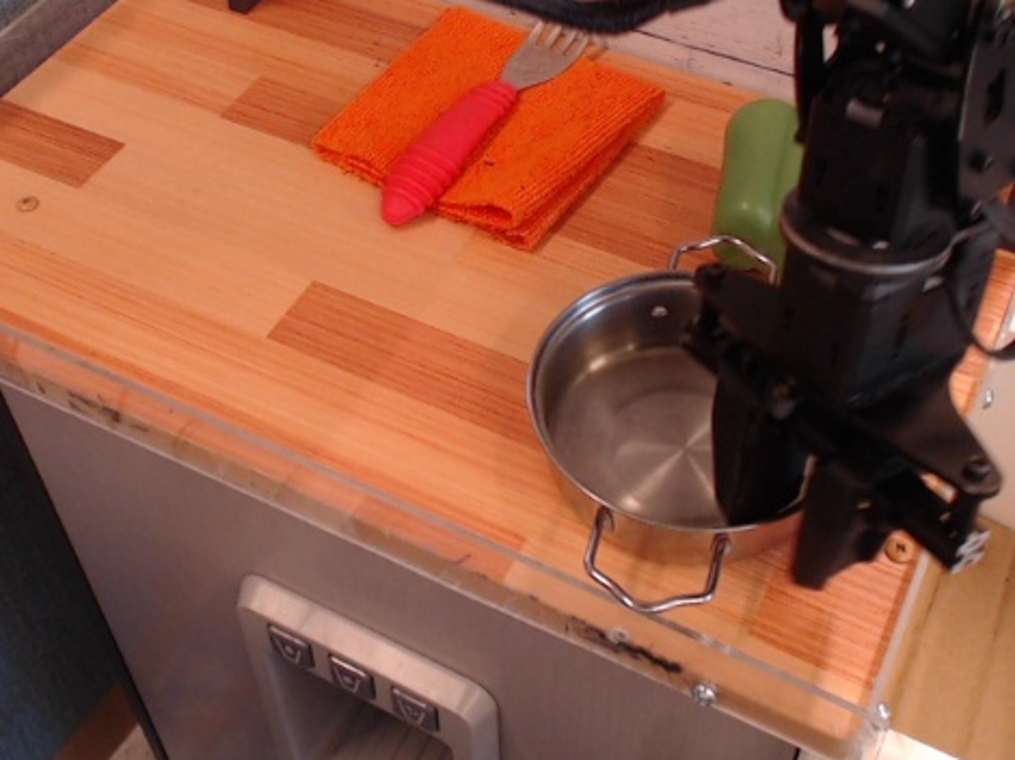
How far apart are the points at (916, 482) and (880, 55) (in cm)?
10.7
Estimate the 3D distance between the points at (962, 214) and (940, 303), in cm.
3.6
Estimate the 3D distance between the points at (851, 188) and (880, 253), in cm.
1.6
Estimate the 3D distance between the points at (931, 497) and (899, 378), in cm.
3.0
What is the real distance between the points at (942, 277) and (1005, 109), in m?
0.05
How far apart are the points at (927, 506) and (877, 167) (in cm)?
8.9
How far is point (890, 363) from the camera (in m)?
0.33
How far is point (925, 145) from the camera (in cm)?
28.3
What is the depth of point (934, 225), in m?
0.31
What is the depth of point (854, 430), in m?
0.34
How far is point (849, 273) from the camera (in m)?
0.30
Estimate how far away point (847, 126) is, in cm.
29.2
